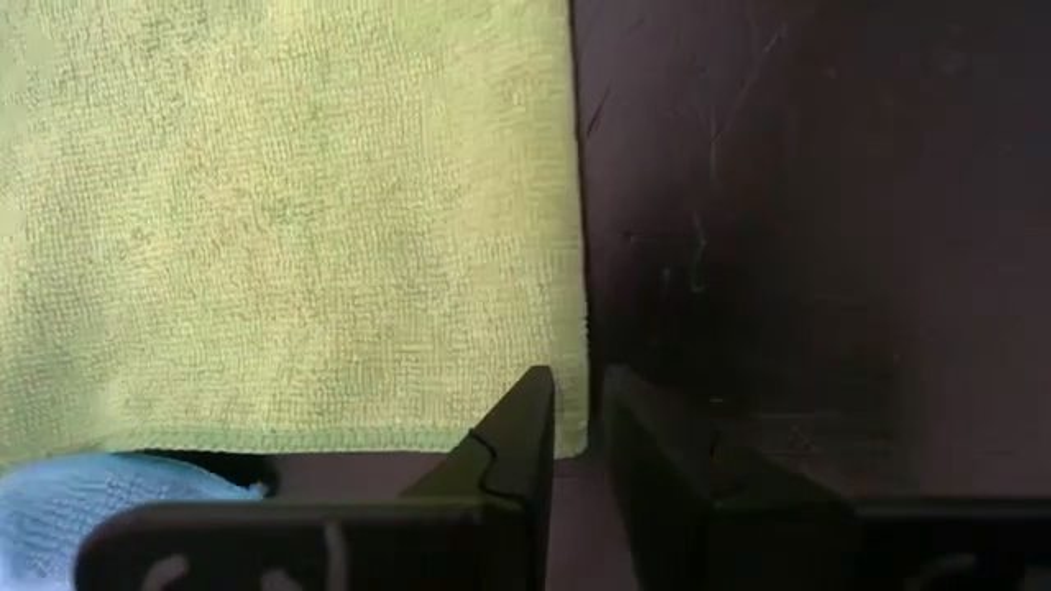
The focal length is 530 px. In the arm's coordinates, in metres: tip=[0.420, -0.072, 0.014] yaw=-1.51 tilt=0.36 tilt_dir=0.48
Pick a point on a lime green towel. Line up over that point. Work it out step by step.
Lime green towel: at (281, 214)
Where the gripper would land: (581, 385)
Offset right in the picture ≈ -0.073 m
Offset up in the picture ≈ 0.040 m
Picture right, in the arm's axes = (cos(yaw), sin(yaw)) = (cos(-1.51), sin(-1.51)) = (0.061, -0.998)
Picture up, in the arm's axes = (-sin(yaw), cos(yaw)) = (0.998, 0.061)
Move = offset right × picture right + offset up × picture up = -0.073 × (0.061, -0.998) + 0.040 × (0.998, 0.061) = (0.035, 0.075) m
New position = tip + move = (0.420, -0.072) + (0.035, 0.075) = (0.455, 0.003) m
Length of the move = √(0.035² + 0.075²) = 0.083 m
Lined up before the move (within 0.02 m)? 0.083 ≥ 0.02, so no
